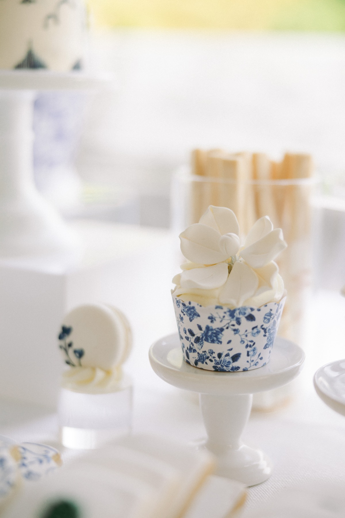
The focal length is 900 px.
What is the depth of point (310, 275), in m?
0.68
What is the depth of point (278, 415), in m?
0.68
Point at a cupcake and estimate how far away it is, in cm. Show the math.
Location: (229, 292)
Edges: (226, 370), (231, 210)
Size in pixels = √((231 - 226)² + (370 - 210)²) = 160 px
Real size ≈ 9.6 cm
Depth = focal length × real size / size in pixels = 900 × 9.6 / 160 = 54.0 cm
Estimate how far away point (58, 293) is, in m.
0.67
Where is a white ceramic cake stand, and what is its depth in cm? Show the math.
Location: (228, 402)
Edges: (177, 335), (270, 473)
Size in pixels = √((270 - 177)² + (473 - 335)²) = 166 px
Real size ≈ 10.6 cm
Depth = focal length × real size / size in pixels = 900 × 10.6 / 166 = 57.5 cm
